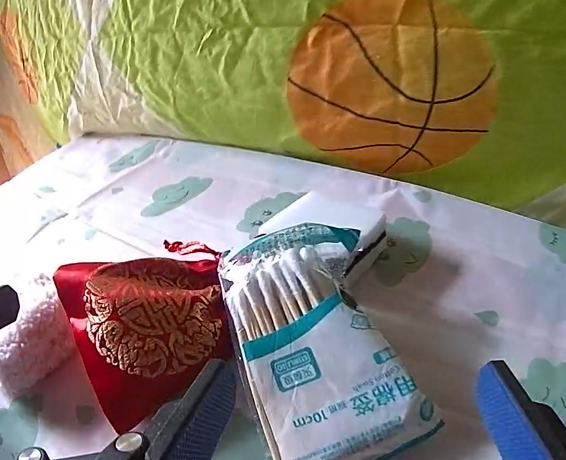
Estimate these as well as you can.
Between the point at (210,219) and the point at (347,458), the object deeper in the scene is the point at (210,219).
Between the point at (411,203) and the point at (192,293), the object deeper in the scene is the point at (411,203).
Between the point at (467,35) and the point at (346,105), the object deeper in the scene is the point at (346,105).
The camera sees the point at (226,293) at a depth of 172mm.
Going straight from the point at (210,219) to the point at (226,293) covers 118mm.
